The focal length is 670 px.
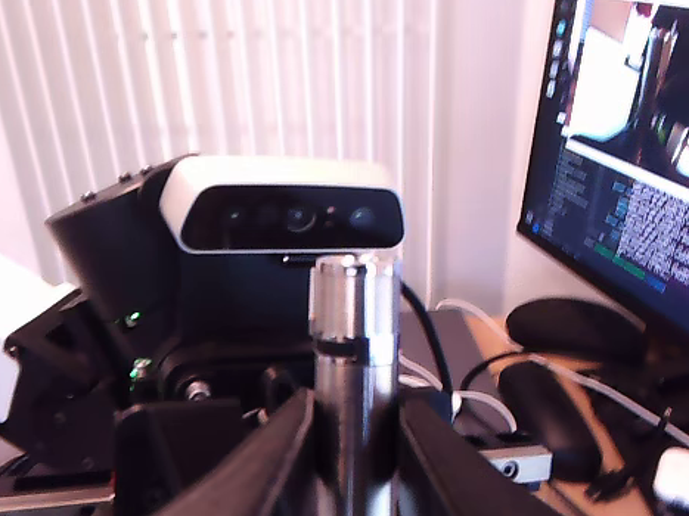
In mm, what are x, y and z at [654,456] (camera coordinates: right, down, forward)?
(306, 197, 666)

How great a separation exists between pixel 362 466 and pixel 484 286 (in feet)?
3.037

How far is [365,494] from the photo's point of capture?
12.1 centimetres

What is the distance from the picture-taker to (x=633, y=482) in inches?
25.73

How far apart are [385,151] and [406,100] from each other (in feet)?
0.237

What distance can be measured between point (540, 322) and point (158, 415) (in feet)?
2.547

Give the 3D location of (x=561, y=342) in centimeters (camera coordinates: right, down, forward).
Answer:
(27.3, 10.7, 84.6)

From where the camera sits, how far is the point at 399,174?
0.926 m

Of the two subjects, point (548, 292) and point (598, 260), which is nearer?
point (598, 260)

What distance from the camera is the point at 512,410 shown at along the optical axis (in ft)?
2.446

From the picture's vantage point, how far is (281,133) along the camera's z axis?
89.3 cm

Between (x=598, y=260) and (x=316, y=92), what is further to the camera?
(x=316, y=92)

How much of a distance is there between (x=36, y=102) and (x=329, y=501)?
2.833 ft

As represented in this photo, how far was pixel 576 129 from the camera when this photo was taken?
0.752 meters

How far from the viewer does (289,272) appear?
0.701 feet

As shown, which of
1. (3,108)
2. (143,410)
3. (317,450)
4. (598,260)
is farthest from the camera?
(3,108)

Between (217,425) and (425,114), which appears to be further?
(425,114)

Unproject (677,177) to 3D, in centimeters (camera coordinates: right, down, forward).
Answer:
(30.5, -7.4, 61.8)

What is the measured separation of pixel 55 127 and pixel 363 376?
33.87 inches

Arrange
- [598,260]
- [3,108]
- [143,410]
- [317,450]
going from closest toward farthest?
[317,450] < [143,410] < [598,260] < [3,108]

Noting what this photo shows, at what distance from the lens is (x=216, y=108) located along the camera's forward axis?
87.4 centimetres

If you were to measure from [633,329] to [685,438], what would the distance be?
0.614 ft

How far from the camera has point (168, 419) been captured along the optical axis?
6.41 inches
